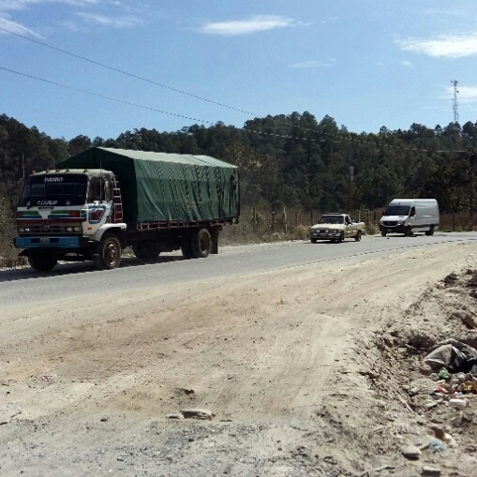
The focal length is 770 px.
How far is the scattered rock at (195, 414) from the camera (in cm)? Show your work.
Opposite edges: (180, 412), (213, 414)
True size: about 28.5 cm
Size in the image = sqrt((213 - 180)^2 + (414 - 412)^2) = 33 px
Distance = focal length * true size / size in the image = 770 * 28.5 / 33 = 665.0 cm
